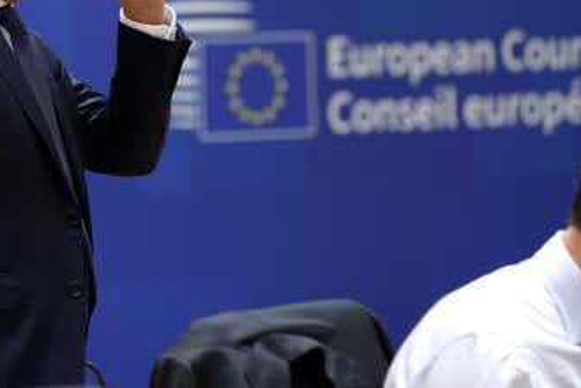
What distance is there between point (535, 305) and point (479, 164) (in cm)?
727

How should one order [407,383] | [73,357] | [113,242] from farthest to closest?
[113,242], [73,357], [407,383]

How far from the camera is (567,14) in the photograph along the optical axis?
12.3 metres

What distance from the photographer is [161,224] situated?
11.3 m

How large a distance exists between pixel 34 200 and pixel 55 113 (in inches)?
16.7

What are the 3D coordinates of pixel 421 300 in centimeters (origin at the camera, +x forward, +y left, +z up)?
(1198, -38, -31)

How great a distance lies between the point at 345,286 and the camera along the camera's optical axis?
1186 cm

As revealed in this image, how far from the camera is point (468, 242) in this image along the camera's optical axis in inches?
477

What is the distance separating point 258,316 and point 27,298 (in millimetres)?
977

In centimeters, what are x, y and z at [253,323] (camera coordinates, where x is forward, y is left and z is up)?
(499, 5, -16)

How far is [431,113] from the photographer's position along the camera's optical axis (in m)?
11.9

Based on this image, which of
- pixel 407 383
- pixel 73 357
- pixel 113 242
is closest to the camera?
pixel 407 383

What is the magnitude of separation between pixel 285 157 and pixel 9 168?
5.62 m

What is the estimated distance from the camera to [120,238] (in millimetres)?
11152

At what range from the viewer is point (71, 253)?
20.0ft

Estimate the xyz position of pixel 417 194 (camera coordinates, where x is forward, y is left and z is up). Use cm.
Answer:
(1195, -37, 0)

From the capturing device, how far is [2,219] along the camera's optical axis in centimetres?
596

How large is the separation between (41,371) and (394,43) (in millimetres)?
5852

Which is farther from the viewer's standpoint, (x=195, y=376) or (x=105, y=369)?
(x=105, y=369)

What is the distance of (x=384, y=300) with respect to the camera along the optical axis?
11.9 metres

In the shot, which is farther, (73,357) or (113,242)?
(113,242)

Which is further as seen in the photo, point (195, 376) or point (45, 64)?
point (45, 64)

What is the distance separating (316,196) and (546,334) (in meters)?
6.99
